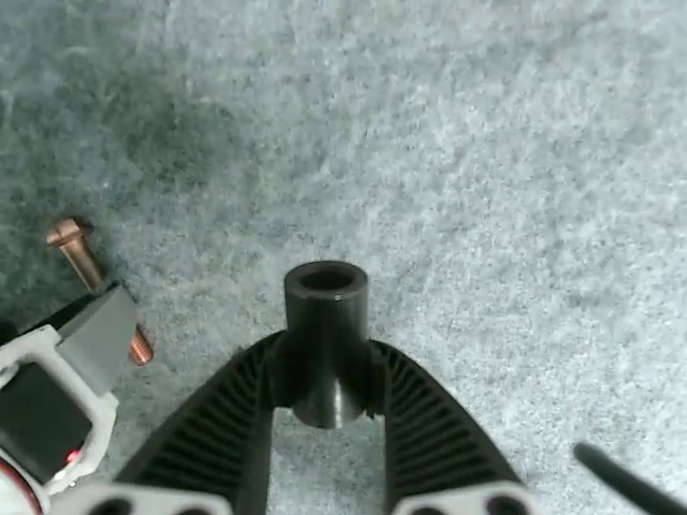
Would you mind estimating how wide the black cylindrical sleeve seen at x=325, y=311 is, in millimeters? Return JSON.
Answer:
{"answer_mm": 22}
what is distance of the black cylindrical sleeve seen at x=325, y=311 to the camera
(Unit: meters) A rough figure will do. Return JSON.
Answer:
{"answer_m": 0.10}
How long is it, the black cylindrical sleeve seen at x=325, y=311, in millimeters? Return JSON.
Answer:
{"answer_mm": 40}
